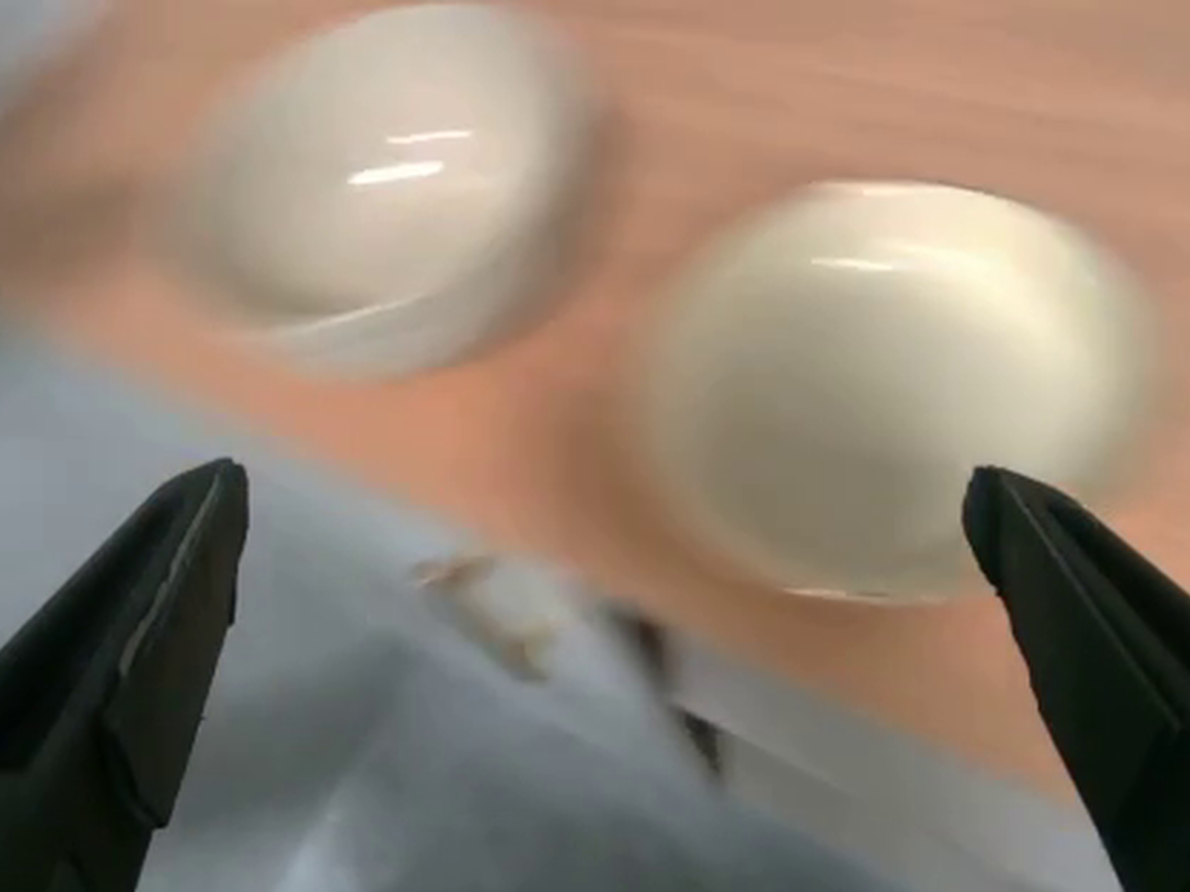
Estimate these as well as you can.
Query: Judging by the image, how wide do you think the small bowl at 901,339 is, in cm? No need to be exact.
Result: 15 cm
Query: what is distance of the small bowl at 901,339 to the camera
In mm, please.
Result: Its depth is about 297 mm.
